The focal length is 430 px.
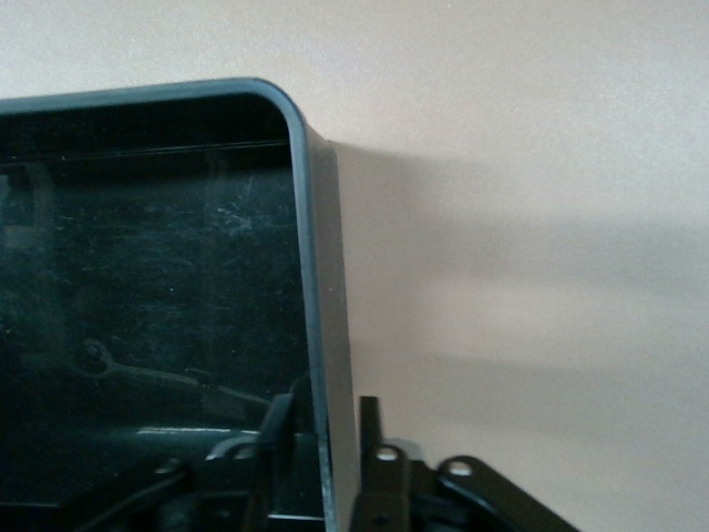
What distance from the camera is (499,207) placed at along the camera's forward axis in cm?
19.7

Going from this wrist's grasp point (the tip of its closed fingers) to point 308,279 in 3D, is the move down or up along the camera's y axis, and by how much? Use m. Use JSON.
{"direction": "up", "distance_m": 0.056}

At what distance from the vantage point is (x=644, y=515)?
219 millimetres

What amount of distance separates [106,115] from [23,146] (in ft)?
0.265

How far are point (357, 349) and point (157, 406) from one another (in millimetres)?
105

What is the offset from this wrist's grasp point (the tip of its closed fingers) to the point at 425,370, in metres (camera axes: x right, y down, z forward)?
(0.045, -0.008, 0.053)

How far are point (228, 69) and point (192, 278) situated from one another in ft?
0.327

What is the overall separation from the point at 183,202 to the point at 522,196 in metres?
0.156

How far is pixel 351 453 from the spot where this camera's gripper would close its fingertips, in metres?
0.017

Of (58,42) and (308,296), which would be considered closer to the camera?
(308,296)

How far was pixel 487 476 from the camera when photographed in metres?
0.107

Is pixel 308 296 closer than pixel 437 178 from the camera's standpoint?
Yes

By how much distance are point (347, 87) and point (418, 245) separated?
0.080 meters

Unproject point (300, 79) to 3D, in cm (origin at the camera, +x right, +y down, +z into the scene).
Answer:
(-2.6, -8.6, 19.5)

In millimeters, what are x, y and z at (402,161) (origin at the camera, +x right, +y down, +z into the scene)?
(21, -49, 198)

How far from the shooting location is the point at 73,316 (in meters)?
0.215

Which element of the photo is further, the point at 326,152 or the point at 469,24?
the point at 469,24

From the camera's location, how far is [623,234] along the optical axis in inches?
7.59

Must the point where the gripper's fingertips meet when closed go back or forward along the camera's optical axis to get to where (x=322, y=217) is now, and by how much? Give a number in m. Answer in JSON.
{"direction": "back", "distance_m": 0.033}

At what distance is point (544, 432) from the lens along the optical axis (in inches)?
8.50

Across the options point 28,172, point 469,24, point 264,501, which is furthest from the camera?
point 28,172

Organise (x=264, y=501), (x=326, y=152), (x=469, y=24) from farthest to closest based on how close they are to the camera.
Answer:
(x=469, y=24), (x=326, y=152), (x=264, y=501)

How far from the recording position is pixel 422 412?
0.221 m

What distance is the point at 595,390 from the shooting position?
0.684ft

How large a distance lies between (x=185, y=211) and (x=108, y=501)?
130 mm

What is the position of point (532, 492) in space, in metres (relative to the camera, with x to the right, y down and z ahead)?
(0.092, 0.118, 0.223)

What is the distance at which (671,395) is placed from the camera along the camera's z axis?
0.205 meters
